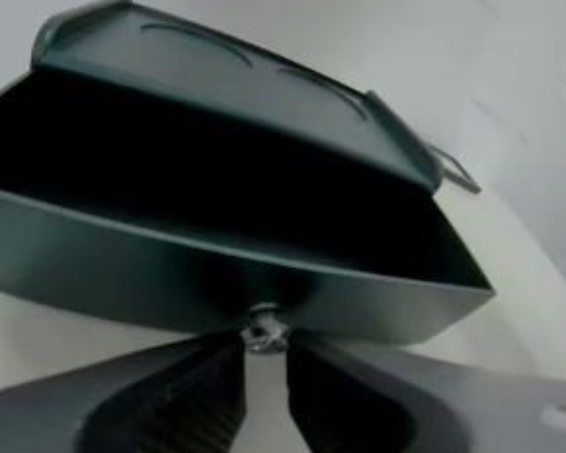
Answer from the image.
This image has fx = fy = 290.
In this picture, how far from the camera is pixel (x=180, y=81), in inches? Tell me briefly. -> The distance from the camera to pixel (x=180, y=81) is 4.9 in.
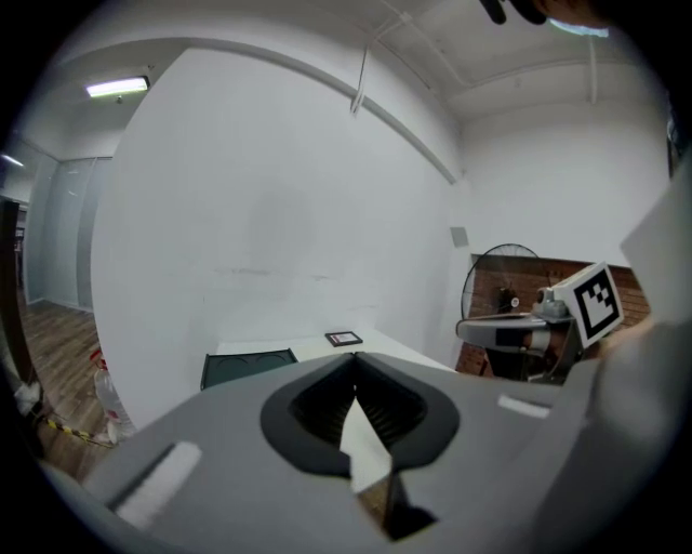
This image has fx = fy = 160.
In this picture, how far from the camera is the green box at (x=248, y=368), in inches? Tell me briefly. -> The distance from the camera to the green box at (x=248, y=368) is 13.4 in.
